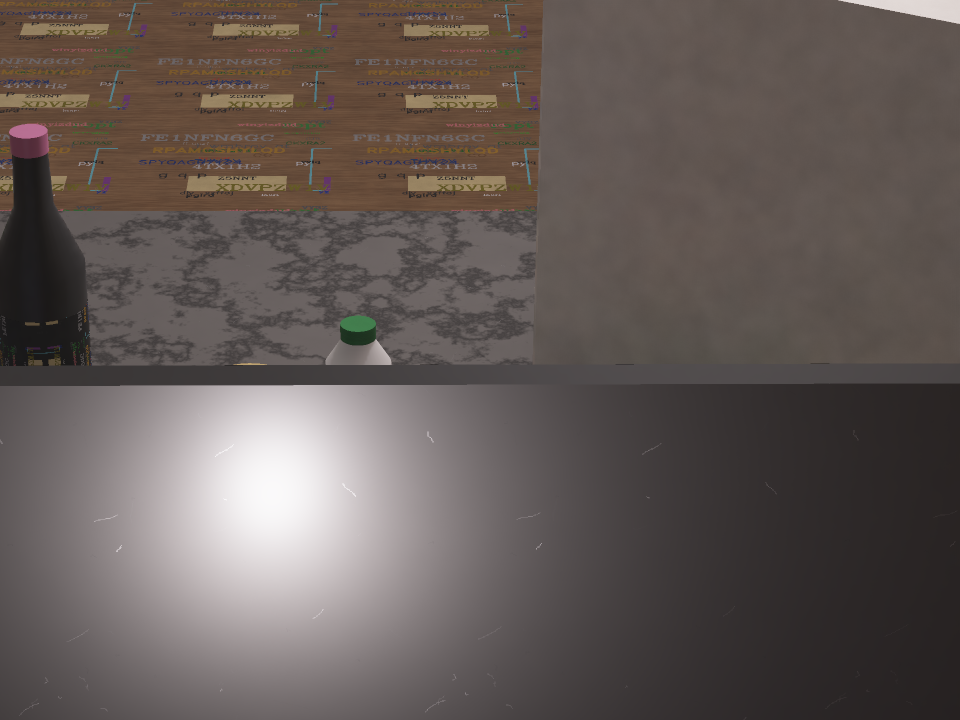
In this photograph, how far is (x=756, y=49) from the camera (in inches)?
72.84

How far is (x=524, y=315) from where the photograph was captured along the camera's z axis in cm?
235.7

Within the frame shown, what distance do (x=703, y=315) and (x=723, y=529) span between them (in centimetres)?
78.7

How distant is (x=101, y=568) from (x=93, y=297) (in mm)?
1209

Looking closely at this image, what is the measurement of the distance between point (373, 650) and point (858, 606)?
240 mm

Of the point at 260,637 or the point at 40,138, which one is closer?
the point at 260,637

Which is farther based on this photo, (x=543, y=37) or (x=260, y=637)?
(x=543, y=37)

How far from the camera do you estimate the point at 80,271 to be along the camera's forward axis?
200.5 centimetres

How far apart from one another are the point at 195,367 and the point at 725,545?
269mm

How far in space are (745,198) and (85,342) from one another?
55.6cm

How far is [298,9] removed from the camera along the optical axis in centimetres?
521.6

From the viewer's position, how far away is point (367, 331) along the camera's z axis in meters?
2.06

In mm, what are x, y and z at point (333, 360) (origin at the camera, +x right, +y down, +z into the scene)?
(-123, 0, 2077)

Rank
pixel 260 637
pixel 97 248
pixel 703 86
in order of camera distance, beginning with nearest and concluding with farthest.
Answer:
pixel 260 637, pixel 703 86, pixel 97 248

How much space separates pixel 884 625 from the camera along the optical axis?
48.19 inches

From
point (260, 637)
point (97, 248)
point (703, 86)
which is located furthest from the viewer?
point (97, 248)

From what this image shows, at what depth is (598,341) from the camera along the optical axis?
2.03 m

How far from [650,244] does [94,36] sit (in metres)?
3.27

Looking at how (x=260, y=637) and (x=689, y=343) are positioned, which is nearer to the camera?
(x=260, y=637)

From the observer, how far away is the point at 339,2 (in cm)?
525.9

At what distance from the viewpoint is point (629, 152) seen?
1.94m

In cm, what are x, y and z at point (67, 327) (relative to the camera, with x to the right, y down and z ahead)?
(-33.5, -2.6, 201.0)

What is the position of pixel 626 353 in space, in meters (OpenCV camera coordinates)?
(0.120, -0.005, 2.023)
